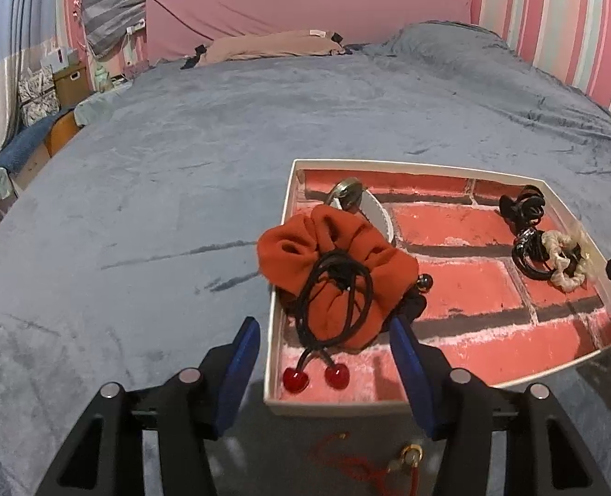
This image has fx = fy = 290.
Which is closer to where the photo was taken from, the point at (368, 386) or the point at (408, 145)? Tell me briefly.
The point at (368, 386), by the look of it.
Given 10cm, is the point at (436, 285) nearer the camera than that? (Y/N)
N
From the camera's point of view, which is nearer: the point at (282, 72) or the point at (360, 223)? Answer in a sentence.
The point at (360, 223) is the nearer one.
